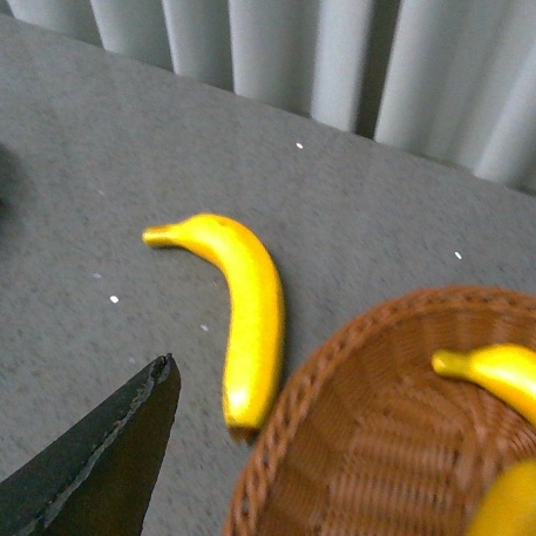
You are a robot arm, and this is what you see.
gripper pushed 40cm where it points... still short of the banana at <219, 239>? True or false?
false
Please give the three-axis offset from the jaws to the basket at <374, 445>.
2.8cm right, 17.4cm down, 11.7cm forward
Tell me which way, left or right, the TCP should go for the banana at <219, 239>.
left
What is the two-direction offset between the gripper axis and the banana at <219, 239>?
8.2cm left, 9.4cm down
